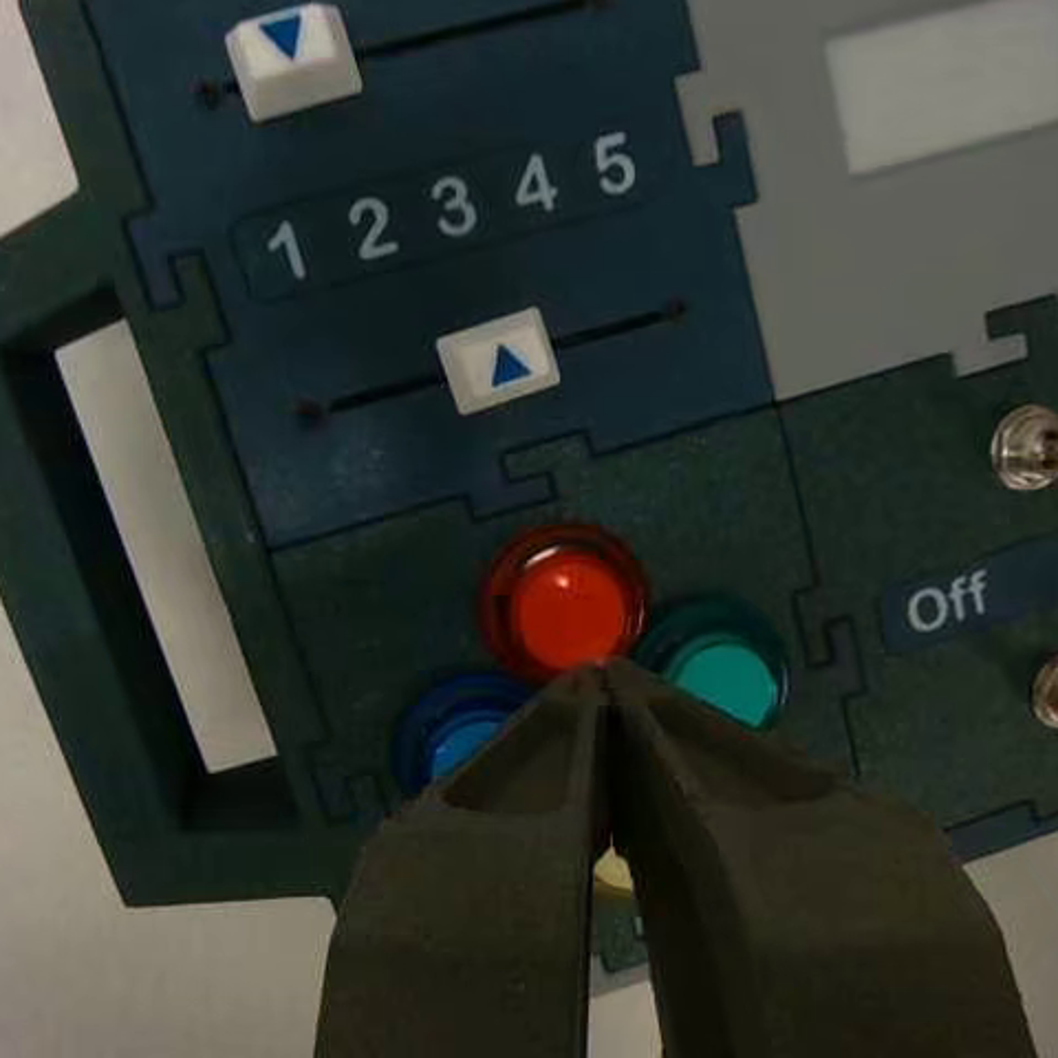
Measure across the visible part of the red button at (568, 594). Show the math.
Real size ≈ 3.2 cm
Endpoints: (478, 624), (642, 571)
Apparent size = √((642 − 478)² + (624 − 571)²) = 172 px
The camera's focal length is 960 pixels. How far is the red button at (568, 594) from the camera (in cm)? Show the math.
Depth = focal length × real size / apparent size = 960 × 3.2 / 172 = 17.9 cm
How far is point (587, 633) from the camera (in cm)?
17.4
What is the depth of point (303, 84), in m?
0.151
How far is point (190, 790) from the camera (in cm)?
18.9
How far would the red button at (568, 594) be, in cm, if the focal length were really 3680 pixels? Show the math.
Depth = focal length × real size / apparent size = 3680 × 3.2 / 172 = 68.5 cm
